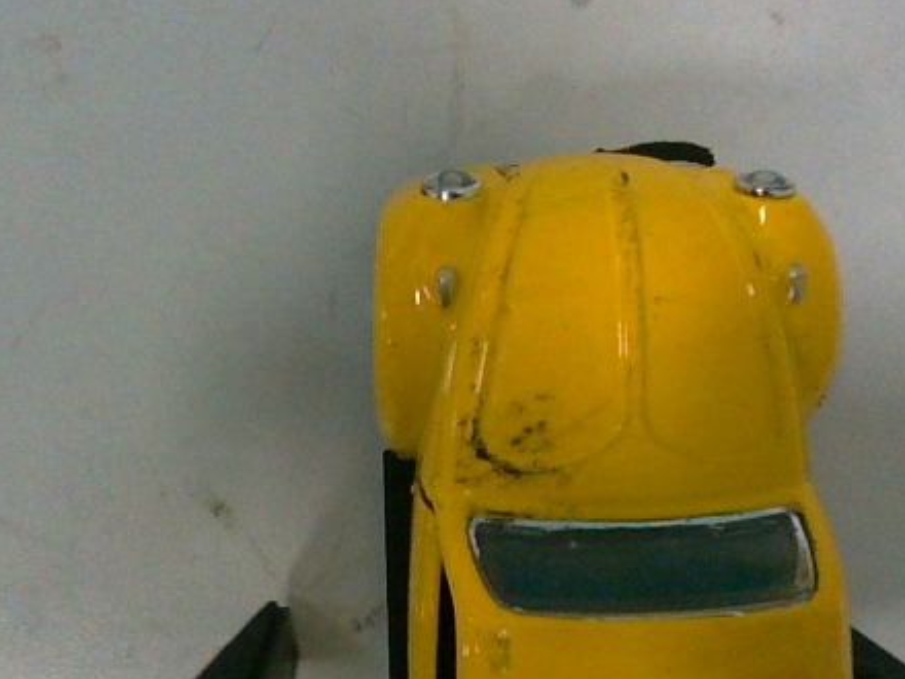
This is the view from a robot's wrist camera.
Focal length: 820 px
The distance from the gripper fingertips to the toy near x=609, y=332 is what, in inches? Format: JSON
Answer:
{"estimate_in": 1.7}
